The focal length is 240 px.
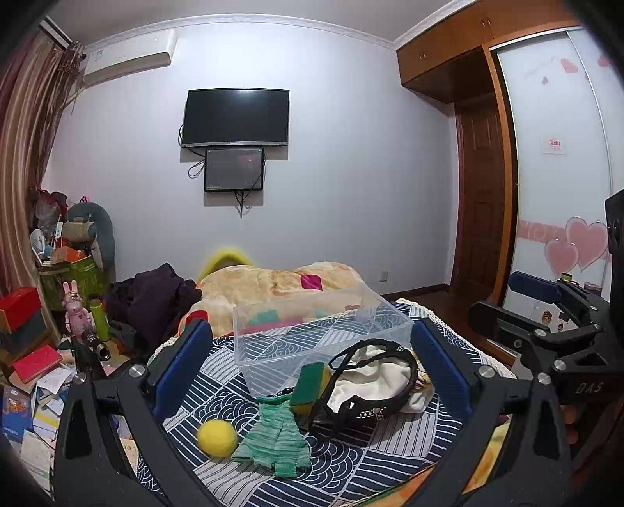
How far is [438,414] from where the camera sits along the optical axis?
223mm

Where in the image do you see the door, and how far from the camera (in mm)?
(482,199), 1811 mm

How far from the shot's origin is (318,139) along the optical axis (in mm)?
1650

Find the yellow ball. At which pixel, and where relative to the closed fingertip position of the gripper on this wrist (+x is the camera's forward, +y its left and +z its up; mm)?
(217, 437), offset (56, 103, -166)

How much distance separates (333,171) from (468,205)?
142.7 cm

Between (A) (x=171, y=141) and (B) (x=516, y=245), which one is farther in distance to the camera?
(A) (x=171, y=141)

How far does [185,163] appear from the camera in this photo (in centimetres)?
140.2

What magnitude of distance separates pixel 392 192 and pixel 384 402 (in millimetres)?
1945

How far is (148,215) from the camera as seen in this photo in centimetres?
138.5

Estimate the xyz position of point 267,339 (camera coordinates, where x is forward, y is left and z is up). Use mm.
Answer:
(426, 84, -164)

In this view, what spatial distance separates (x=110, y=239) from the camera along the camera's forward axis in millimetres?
1234

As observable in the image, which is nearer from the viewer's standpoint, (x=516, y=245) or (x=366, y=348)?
(x=366, y=348)

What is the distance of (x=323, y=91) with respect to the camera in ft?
5.16

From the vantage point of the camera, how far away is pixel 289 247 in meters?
1.76

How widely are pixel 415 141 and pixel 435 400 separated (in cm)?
221.9

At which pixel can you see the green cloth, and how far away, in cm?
(275, 439), 19.5 cm

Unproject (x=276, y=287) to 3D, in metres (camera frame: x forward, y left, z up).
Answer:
(0.888, 0.134, -0.131)

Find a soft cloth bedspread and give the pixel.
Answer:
(371, 460)

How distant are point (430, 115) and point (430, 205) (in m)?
0.94

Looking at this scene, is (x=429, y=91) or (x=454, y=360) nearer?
(x=454, y=360)

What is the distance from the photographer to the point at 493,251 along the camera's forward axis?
5.670 ft
